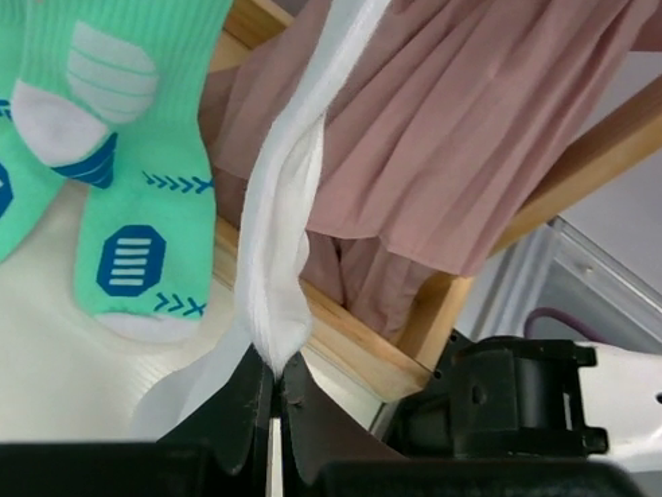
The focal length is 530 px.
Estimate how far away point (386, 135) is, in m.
0.260
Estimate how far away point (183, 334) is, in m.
0.361
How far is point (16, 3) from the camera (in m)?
0.270
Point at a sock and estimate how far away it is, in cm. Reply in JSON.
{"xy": [124, 32], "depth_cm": 23.0}
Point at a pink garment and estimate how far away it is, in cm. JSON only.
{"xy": [489, 62], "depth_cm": 22.6}
